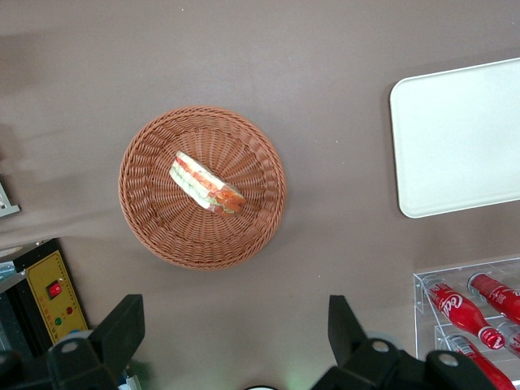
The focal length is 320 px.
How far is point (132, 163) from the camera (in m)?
0.55
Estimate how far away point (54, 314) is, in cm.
56.6
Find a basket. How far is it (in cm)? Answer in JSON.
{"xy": [187, 235], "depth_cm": 60.9}
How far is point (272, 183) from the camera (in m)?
0.57
